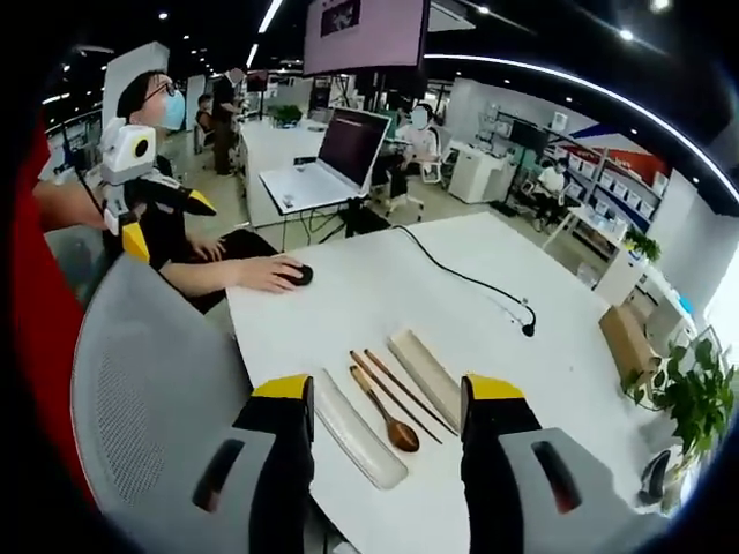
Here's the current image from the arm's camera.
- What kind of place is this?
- A busy open-plan office or lab
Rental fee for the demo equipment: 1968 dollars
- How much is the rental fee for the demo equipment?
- 1968 dollars
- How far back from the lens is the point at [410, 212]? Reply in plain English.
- I'd say 2742 millimeters.
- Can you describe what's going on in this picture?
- A gripper with yellow-tipped jaws is held over a white table where a wooden spoon, a pair of sticks and a long two-part case are laid out. A person in a face mask sits at the left with a hand on a mouse, near an open laptop on a stand. Other people, desks, shelves and plants fill the room behind.
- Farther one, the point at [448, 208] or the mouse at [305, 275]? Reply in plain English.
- It would be the point at [448, 208].
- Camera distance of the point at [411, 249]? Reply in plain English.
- The point at [411, 249] sits about 754 millimeters away.
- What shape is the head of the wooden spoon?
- The spoon's head is a rounded oval.
